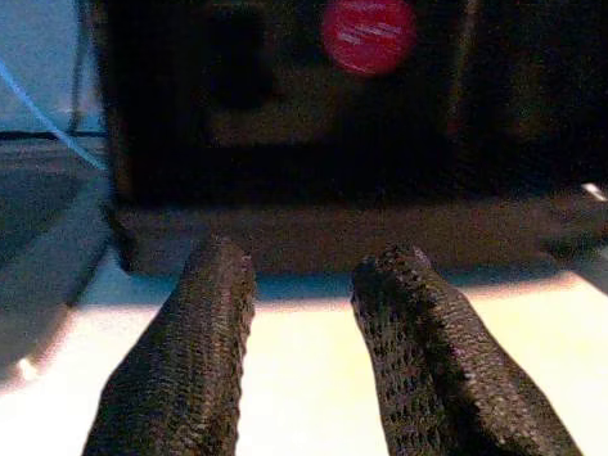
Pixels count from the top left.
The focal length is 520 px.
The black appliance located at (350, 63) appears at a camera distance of 12.2 inches.
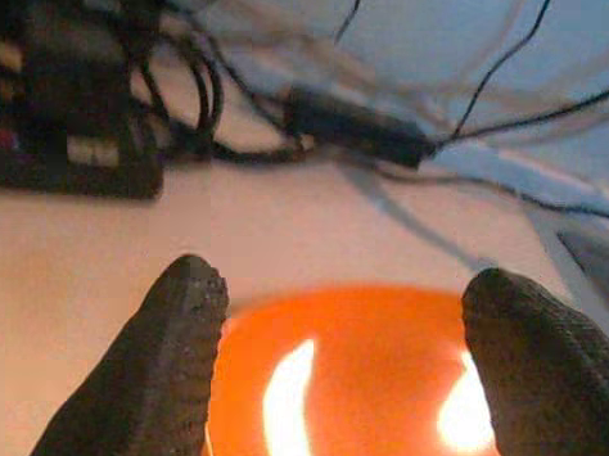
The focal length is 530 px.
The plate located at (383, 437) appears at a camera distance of 7.8 inches.
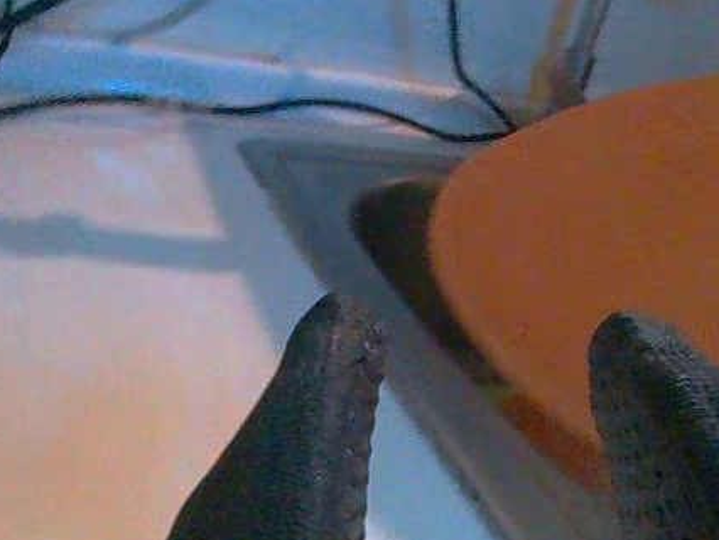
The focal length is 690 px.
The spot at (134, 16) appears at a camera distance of 17.5 inches.
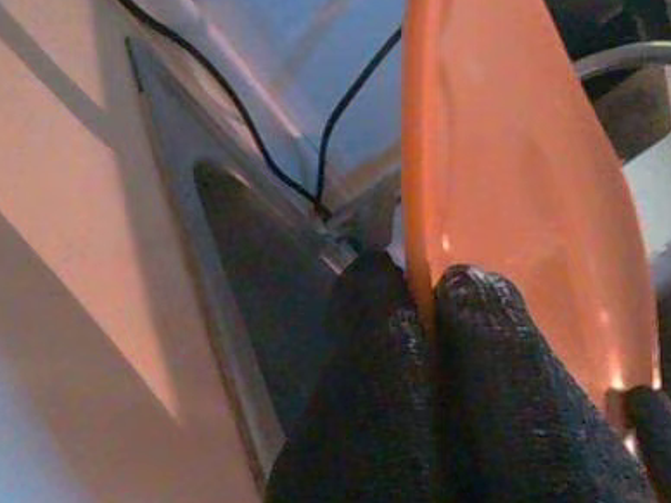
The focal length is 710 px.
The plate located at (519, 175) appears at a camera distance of 7.2 inches.
